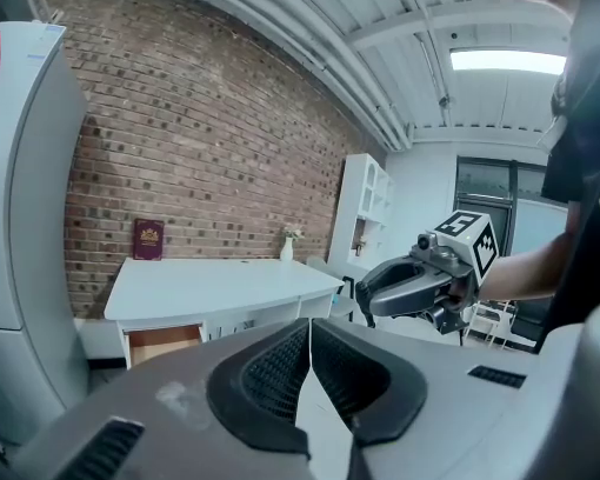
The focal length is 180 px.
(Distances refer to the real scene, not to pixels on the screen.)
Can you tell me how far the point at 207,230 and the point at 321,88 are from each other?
167.9 cm

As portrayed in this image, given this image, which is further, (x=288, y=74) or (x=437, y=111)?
(x=437, y=111)

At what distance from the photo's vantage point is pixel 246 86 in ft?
3.194

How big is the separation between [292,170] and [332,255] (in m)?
0.990

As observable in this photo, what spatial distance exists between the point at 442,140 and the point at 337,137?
5.918 ft

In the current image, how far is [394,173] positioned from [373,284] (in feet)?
9.825

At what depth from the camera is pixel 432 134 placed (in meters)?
2.087

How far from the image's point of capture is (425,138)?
217.1 centimetres

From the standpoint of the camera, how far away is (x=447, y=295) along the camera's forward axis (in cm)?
17.5

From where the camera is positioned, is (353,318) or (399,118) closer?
(353,318)

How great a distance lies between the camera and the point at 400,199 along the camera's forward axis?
2495 mm

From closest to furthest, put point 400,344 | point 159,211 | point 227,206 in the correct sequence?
point 400,344, point 159,211, point 227,206

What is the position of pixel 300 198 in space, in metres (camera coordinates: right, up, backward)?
(0.004, 0.373, -1.559)

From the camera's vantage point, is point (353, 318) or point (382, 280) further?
point (353, 318)

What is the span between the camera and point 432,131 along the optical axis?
2081 millimetres

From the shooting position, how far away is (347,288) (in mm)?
1705

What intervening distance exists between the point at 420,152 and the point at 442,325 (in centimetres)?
309.4

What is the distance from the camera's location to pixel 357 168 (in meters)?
1.717

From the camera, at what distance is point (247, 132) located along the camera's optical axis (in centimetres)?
108.6

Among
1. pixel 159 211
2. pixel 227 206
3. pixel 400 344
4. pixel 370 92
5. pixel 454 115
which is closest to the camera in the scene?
pixel 400 344

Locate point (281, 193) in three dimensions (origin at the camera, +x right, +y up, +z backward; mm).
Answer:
(-148, 375, -1405)

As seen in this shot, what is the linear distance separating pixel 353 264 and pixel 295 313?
3.154 feet

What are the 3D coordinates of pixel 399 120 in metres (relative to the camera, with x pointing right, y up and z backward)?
(1.390, 1.684, -2.006)
